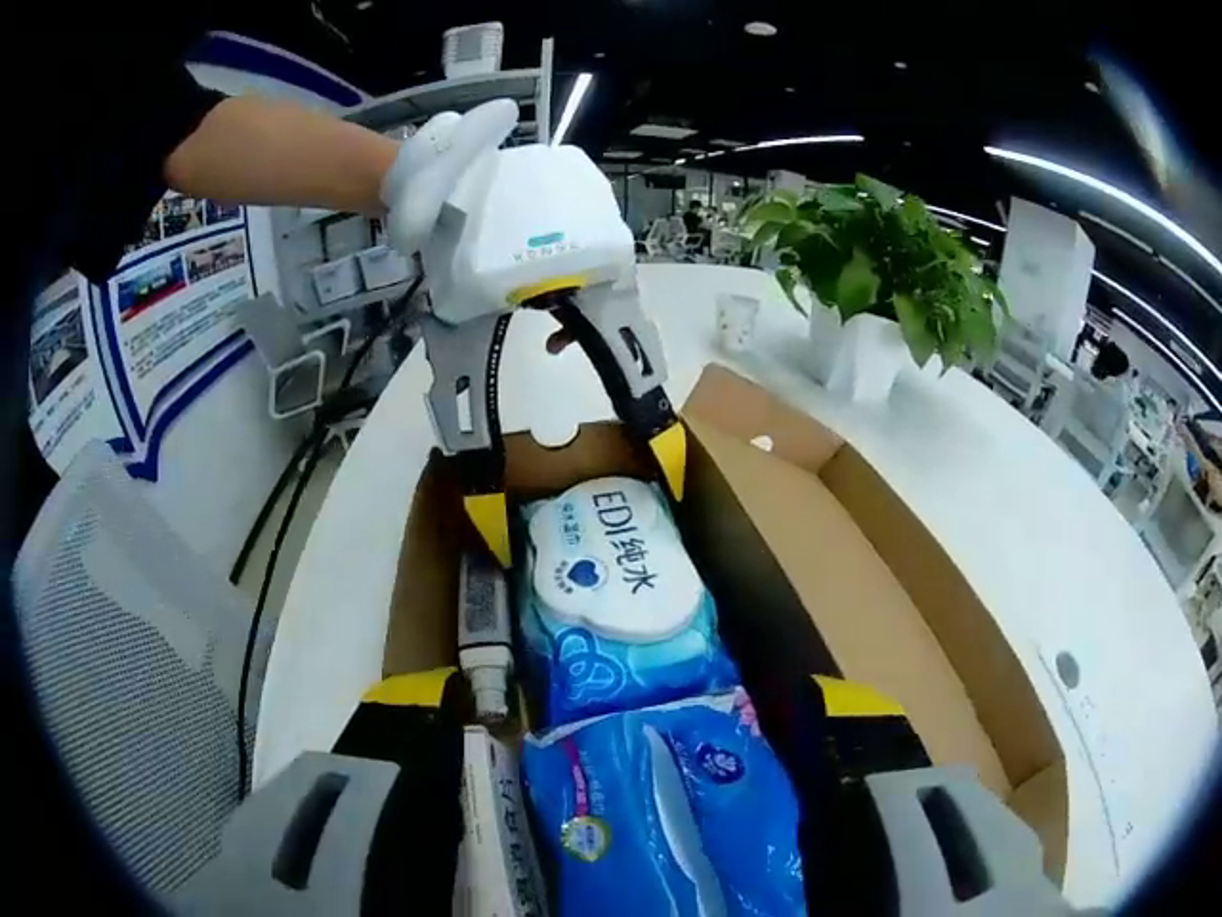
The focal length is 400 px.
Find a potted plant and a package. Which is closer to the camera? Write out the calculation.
Potted plant: pixel (888, 281), depth: about 34.3 cm
Package: pixel (617, 612), depth: about 16.3 cm
Comparison: 16.3 < 34.3
Closer: package
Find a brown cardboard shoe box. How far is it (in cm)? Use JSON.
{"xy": [816, 562], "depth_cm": 17.4}
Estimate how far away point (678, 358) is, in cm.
55.5
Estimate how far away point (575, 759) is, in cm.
12.6
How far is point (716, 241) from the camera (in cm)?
506.8
